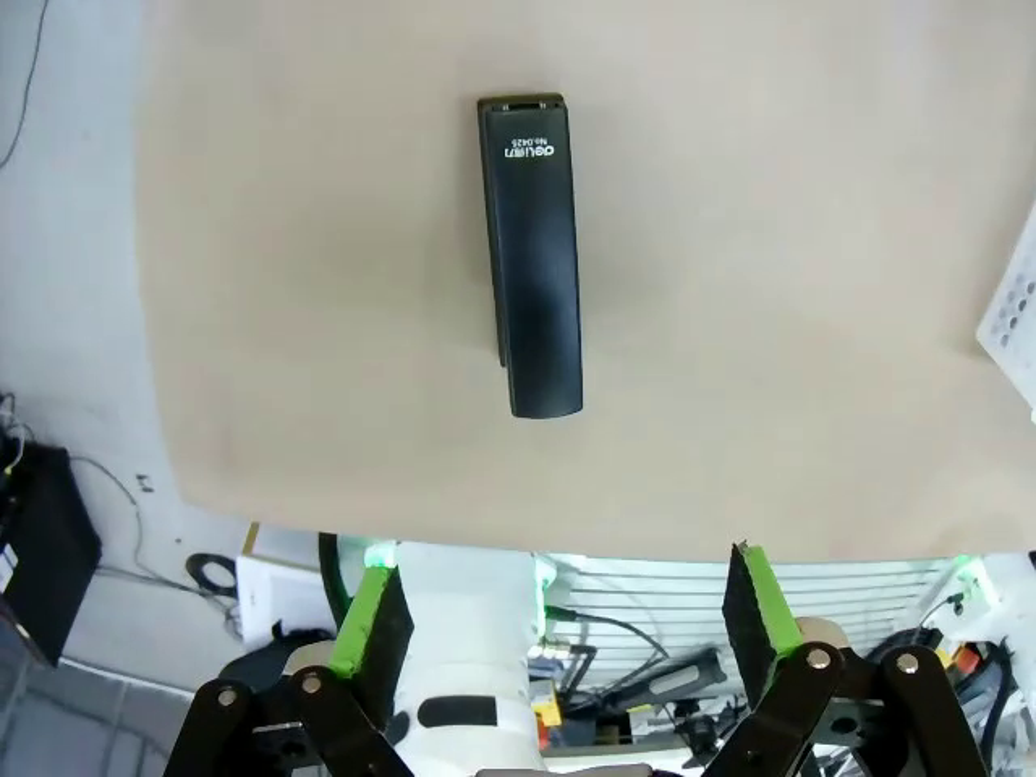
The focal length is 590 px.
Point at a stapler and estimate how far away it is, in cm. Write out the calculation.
Location: (531, 251)
Edge pixels: (491, 260), (576, 253)
Span in the image = sqrt((576 - 491)^2 + (260 - 253)^2) = 85 px
Actual span ≈ 3.0 cm
Distance = focal length * actual span / span in the image = 590 * 3.0 / 85 = 20.8 cm
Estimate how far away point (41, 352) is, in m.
1.10
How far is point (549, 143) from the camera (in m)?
0.18
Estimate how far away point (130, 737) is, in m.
2.38
